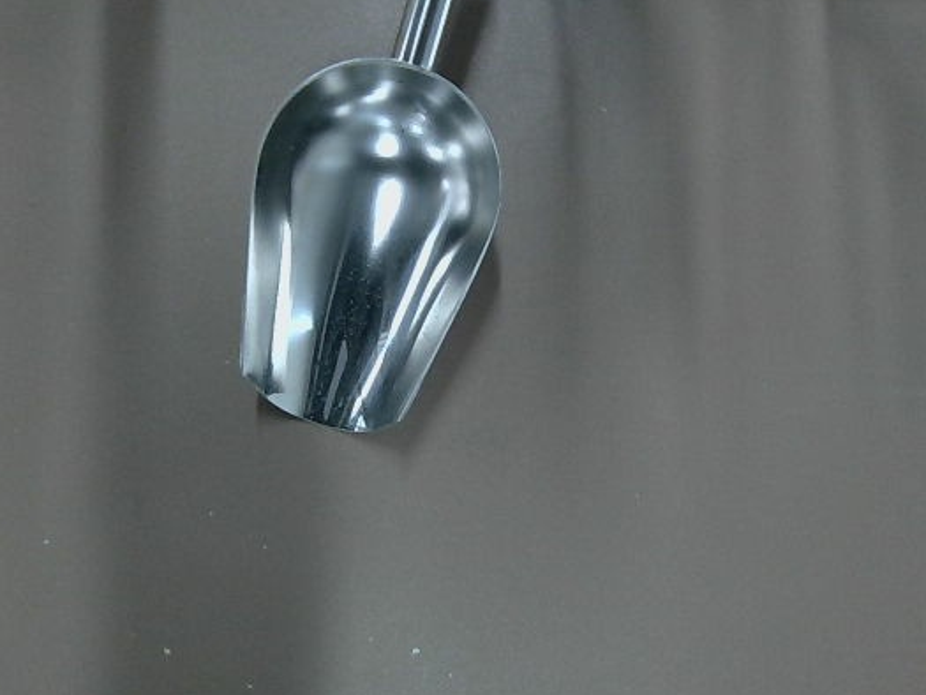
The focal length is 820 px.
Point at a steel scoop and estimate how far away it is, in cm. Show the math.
Pixel: (374, 209)
Edges: (262, 154), (499, 194)
Size in the image = √((499 − 262)² + (194 − 154)²) = 240 px
True size ≈ 9.4 cm
Distance = focal length × true size ÷ size in the image = 820 × 9.4 ÷ 240 = 32.1 cm
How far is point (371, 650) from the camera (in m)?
0.34
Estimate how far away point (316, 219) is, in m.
0.32
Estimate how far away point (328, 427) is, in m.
0.35
